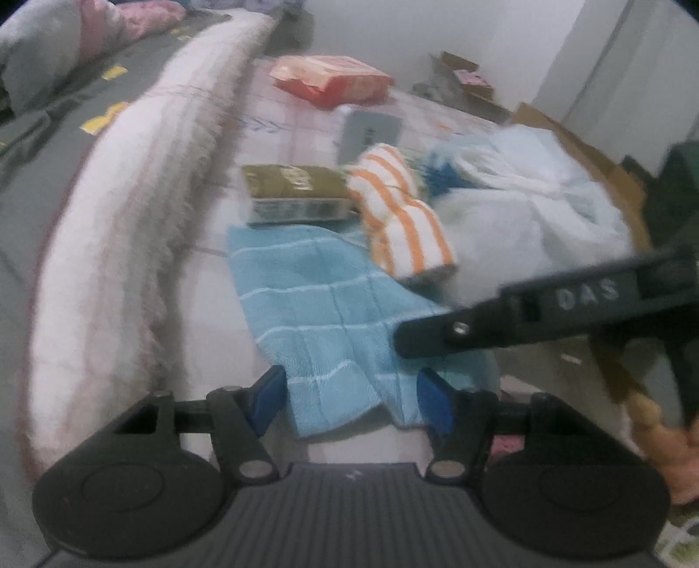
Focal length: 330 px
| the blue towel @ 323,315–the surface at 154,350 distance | 9 cm. |
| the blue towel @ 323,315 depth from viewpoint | 18 cm. |
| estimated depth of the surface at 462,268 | 21 cm. |
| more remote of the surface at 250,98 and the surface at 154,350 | The surface at 250,98. |
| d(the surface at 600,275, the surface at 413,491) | 9 cm. |
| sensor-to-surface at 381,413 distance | 17 cm. |
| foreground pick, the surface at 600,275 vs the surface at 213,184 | The surface at 600,275. |
